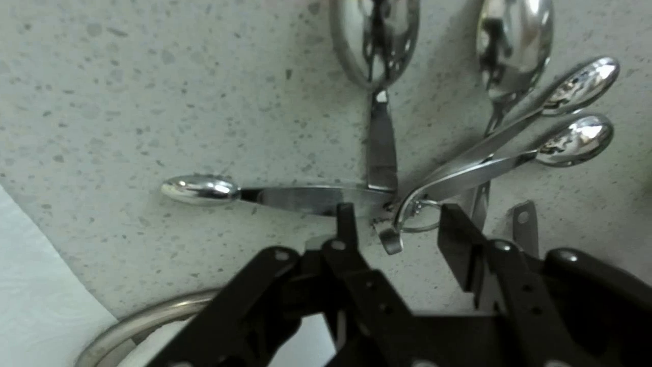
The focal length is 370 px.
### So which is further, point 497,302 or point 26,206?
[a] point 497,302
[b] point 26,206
[b]

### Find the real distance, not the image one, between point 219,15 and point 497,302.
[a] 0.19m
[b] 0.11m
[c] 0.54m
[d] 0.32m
[b]

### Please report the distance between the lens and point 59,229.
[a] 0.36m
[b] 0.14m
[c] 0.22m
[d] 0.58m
[b]

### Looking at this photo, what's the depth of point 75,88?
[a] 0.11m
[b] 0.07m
[a]

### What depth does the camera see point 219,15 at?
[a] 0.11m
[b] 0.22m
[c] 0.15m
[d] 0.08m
[a]

